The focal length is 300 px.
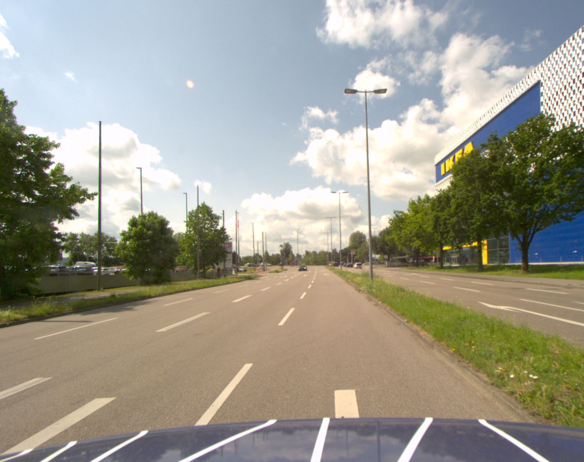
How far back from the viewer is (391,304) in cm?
903

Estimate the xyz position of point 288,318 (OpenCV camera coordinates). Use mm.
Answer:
(-37, 2720, 9179)

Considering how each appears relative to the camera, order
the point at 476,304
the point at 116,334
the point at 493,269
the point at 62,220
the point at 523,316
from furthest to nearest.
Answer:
the point at 493,269
the point at 62,220
the point at 476,304
the point at 116,334
the point at 523,316

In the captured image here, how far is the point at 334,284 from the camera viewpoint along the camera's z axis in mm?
22114

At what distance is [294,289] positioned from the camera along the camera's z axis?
19813 mm

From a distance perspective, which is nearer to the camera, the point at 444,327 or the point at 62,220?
the point at 444,327

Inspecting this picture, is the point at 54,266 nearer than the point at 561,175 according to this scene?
Yes

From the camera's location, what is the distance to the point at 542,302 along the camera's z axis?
993cm

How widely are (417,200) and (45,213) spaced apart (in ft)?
174

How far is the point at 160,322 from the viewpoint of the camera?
9.95 meters

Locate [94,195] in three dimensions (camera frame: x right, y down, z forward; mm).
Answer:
(-10523, -1792, 18267)

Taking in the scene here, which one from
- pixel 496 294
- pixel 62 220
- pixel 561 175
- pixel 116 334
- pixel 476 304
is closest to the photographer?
pixel 116 334

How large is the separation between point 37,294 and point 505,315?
860 inches

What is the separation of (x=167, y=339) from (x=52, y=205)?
1271 cm

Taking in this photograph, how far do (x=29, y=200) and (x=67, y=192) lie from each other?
1865 millimetres

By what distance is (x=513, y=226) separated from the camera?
29.0 m

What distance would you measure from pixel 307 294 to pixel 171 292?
933 cm

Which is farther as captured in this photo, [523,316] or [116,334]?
[116,334]

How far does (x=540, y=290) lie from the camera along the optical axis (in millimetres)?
14266

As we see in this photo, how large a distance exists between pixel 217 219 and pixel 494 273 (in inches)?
1385

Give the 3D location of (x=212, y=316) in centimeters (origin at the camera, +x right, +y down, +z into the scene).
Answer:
(-266, 298, 1058)

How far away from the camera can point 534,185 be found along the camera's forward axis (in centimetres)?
2944

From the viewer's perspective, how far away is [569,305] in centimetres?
893
